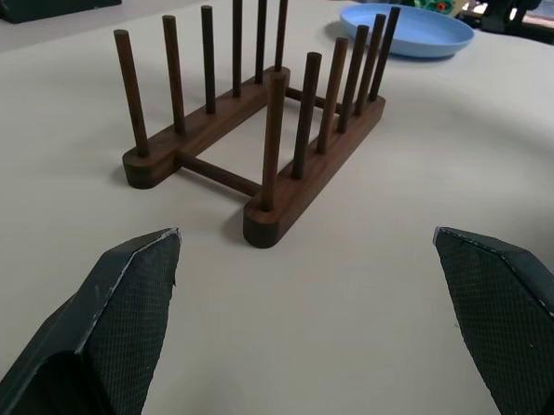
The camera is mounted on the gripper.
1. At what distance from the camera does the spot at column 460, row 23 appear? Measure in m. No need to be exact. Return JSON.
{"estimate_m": 0.56}
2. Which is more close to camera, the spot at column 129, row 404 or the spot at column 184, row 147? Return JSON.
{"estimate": "spot at column 129, row 404"}
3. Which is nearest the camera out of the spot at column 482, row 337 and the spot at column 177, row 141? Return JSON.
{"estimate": "spot at column 482, row 337"}
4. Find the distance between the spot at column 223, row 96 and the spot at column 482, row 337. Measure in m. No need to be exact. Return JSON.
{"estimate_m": 0.29}
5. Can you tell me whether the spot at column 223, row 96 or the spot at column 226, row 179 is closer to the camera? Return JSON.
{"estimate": "spot at column 226, row 179"}
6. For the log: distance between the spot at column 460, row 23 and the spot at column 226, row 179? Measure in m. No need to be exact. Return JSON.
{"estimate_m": 0.52}
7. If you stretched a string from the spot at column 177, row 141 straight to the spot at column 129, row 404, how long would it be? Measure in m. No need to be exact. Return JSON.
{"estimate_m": 0.22}
